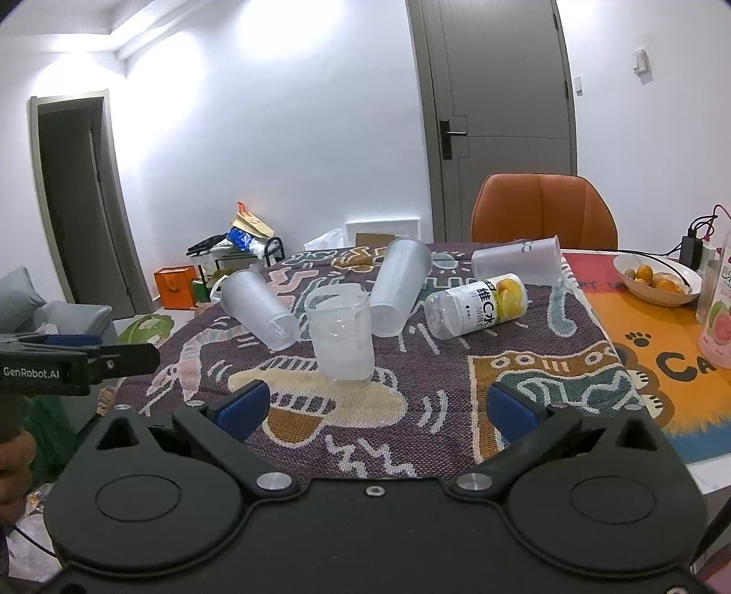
From the camera's point of view, is the surface at (538,201) or the surface at (91,232) farther away? Return JSON.
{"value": "surface at (91,232)"}
Distance of the surface at (392,131) from camera < 1.2 metres? Return JSON.
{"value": false}
Does the surface at (294,427) lie beyond 0.6 metres of the camera? Return JSON.
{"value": false}
How far from the surface at (294,427) is the surface at (91,232), in meters? Return JSON.
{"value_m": 3.17}
Give me the range from the camera to the surface at (150,267). Answer in meters. Return JSON.
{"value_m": 2.54}
So how far is the surface at (392,131) from the surface at (150,267), in meters? Return JSON.
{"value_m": 2.33}
Work out how far the surface at (212,182) is from the camera's viewpoint. Answer in meters. Return JSON.
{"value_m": 2.15}
distance from the surface at (89,363) to the surface at (538,201), in meters? Return JSON.
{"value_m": 1.10}
